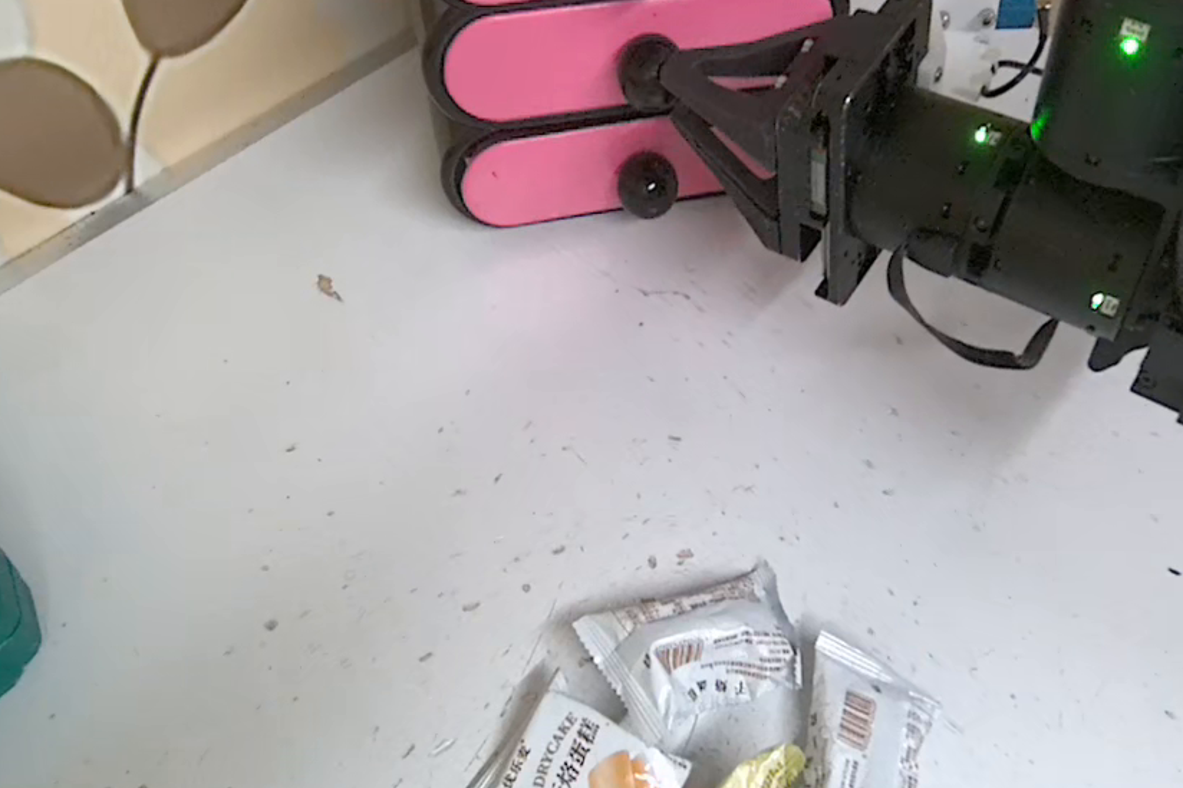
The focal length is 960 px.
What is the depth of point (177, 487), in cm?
41.9
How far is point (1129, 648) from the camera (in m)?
0.401
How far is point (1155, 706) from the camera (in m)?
0.389
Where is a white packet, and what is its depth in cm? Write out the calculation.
Location: (869, 716)
Edges: (807, 752), (917, 772)
Apparent size = √((917 - 807)² + (772 - 752)²) = 112 px
Real size ≈ 4.1 cm
Distance = focal length × real size / apparent size = 960 × 4.1 / 112 = 35.1 cm
